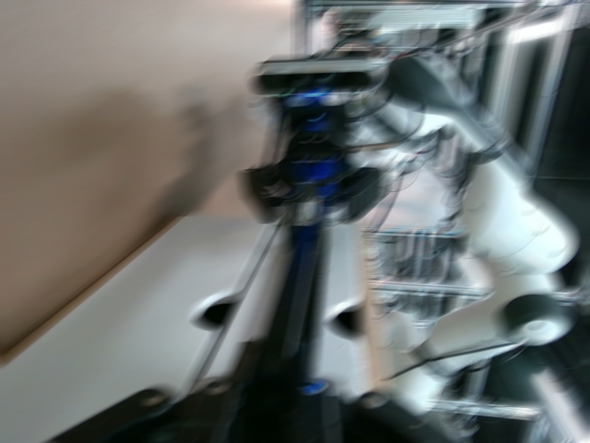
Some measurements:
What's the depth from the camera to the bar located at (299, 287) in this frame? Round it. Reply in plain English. The range from the camera to the bar located at (299, 287) is 19 cm.
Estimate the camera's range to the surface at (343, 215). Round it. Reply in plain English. The surface at (343, 215) sits 31 cm from the camera.
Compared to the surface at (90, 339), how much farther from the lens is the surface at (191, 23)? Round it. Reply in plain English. From the viewpoint, the surface at (191, 23) is farther than the surface at (90, 339) by approximately 21 cm.
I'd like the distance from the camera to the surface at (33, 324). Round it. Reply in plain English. The distance from the camera to the surface at (33, 324) is 22 cm.
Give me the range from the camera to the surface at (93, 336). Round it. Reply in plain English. From the viewpoint of this photo, the surface at (93, 336) is 21 cm away.
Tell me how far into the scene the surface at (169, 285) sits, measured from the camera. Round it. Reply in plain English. The distance between the lens and the surface at (169, 285) is 26 cm.
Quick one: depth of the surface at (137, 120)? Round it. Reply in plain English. The depth at the surface at (137, 120) is 32 cm.
